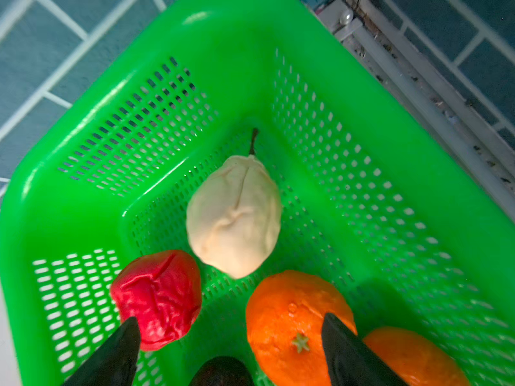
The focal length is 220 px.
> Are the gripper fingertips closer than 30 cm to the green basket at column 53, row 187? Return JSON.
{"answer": true}
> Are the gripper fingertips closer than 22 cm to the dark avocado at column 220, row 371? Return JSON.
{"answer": true}
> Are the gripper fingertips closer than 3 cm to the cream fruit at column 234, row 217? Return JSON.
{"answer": false}
